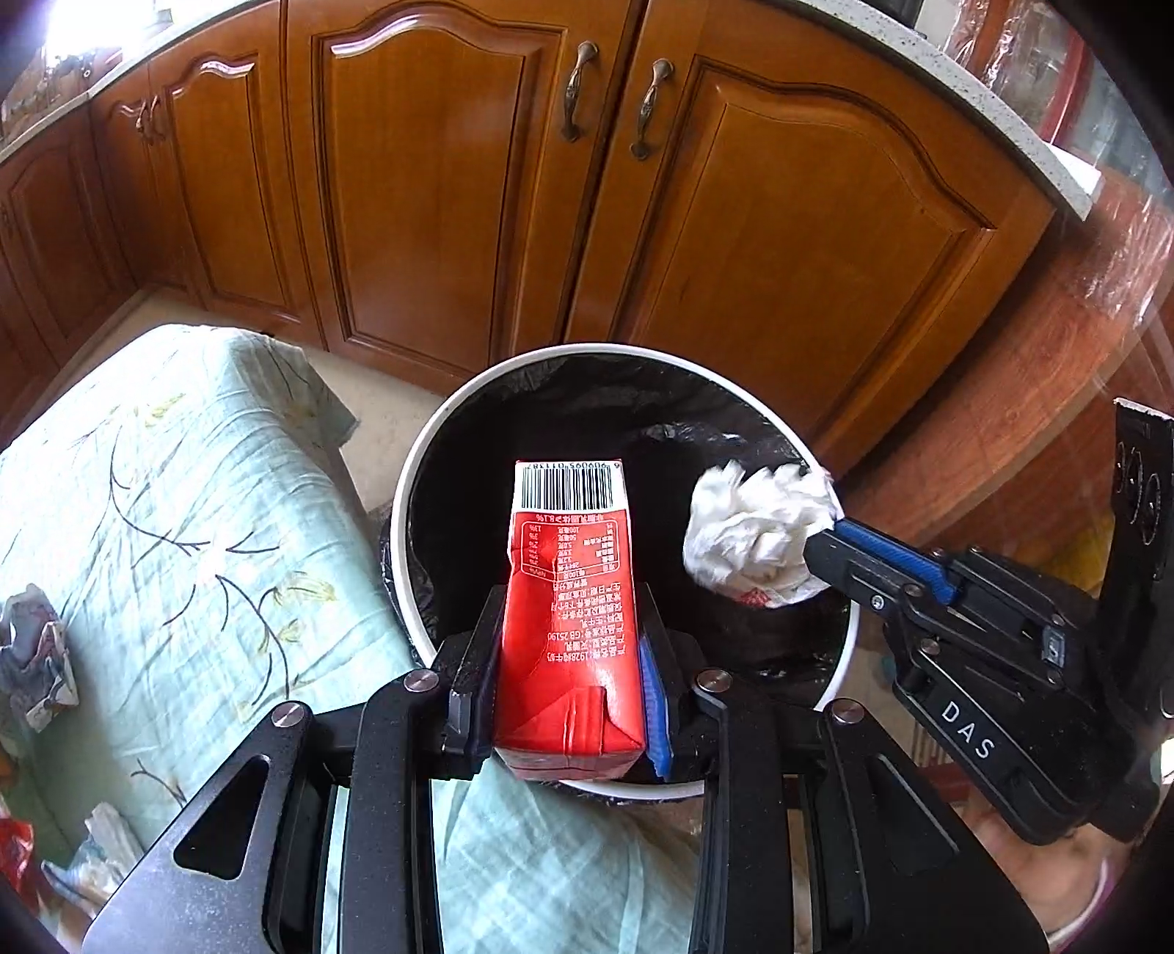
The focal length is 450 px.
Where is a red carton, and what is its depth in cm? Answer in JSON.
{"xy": [569, 710], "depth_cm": 8.3}
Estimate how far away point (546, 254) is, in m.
0.479
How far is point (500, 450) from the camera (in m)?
0.216
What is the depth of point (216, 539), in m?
0.157
